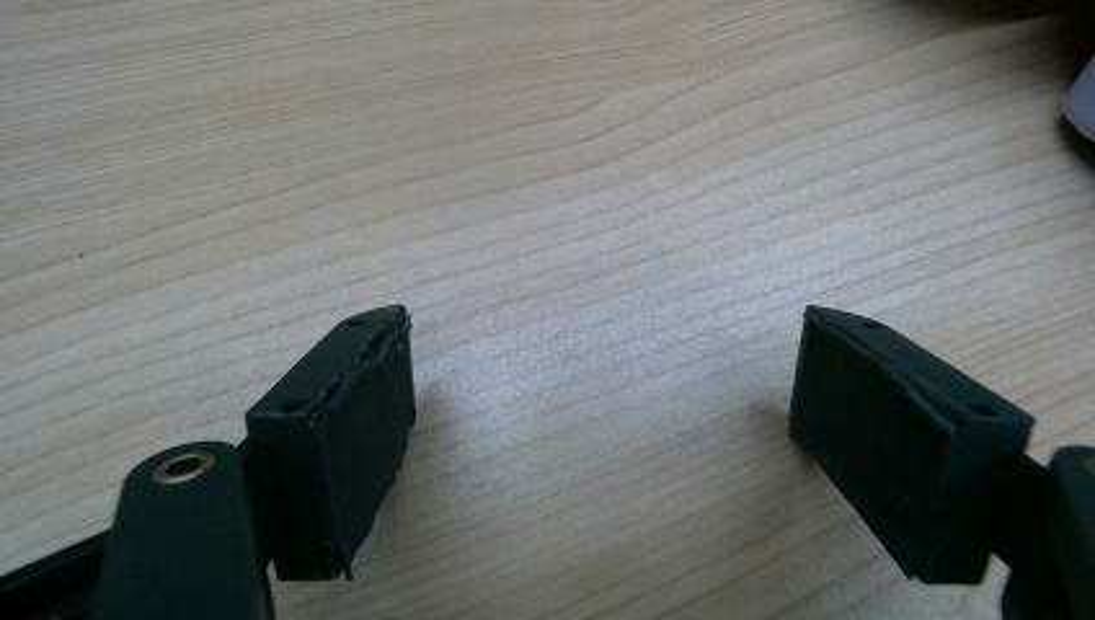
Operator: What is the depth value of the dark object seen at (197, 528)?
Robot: 6.1 centimeters
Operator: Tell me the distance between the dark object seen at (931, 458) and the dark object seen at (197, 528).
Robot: 9.2 centimeters
